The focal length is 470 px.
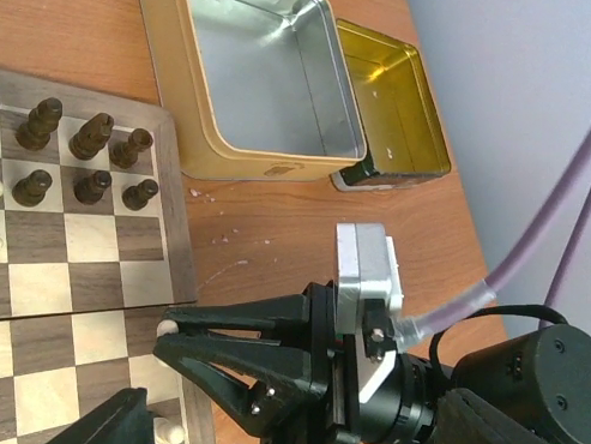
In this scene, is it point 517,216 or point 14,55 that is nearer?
point 14,55

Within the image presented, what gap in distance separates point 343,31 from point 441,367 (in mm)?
381

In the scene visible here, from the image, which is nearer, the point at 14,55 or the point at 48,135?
the point at 48,135

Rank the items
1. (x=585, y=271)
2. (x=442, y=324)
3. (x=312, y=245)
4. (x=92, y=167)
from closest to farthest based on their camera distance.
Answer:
(x=442, y=324)
(x=92, y=167)
(x=312, y=245)
(x=585, y=271)

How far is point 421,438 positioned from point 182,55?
30.1cm

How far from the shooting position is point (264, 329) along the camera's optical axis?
0.817 ft

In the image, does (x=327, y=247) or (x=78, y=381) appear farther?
(x=327, y=247)

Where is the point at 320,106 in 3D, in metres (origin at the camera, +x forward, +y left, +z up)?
(0.497, -0.026, 0.120)

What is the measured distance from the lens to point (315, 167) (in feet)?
1.40

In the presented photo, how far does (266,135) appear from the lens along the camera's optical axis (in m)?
0.45

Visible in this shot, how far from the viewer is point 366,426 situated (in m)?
0.24

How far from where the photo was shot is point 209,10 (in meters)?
0.44

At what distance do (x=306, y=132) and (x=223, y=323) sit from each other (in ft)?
0.94

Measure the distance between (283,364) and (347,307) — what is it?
4.6cm

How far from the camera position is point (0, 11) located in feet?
0.99

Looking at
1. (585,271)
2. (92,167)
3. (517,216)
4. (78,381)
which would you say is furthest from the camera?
(517,216)

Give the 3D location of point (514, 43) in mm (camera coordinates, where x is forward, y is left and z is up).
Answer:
(721, -330, 268)

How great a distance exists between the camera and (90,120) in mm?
271

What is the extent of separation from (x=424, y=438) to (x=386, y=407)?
33 mm

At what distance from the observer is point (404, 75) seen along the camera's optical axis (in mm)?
615

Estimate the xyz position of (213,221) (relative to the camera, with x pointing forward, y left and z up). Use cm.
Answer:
(37.7, 6.5, 0.0)

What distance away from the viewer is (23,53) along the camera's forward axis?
0.31 meters

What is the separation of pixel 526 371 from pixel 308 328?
105 millimetres
